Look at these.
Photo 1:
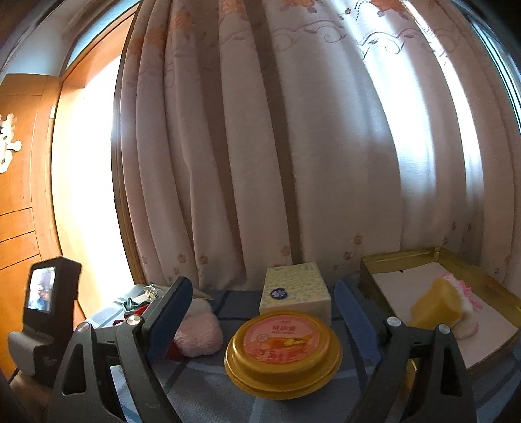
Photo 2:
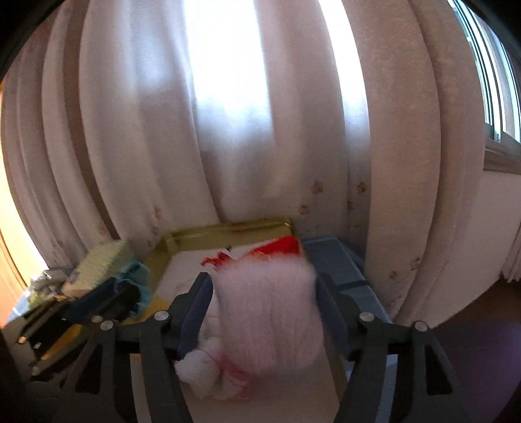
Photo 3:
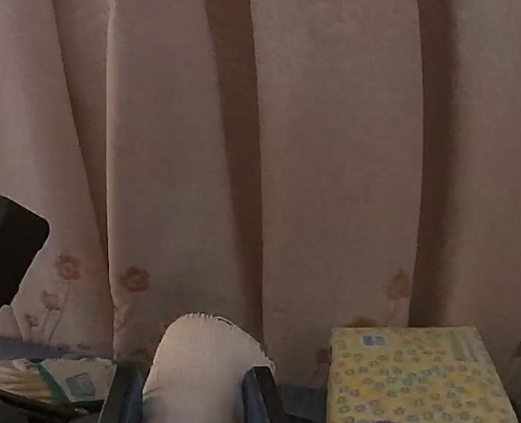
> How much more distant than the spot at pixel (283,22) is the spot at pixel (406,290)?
~4.3 cm
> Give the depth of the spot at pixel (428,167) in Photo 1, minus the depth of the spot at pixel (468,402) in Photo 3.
9.1 cm
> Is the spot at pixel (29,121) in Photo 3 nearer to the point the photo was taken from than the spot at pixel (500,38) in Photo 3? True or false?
false
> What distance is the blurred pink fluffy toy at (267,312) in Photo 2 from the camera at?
~10.8 cm
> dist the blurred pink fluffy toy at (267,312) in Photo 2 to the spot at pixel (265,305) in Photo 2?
~0.5 cm
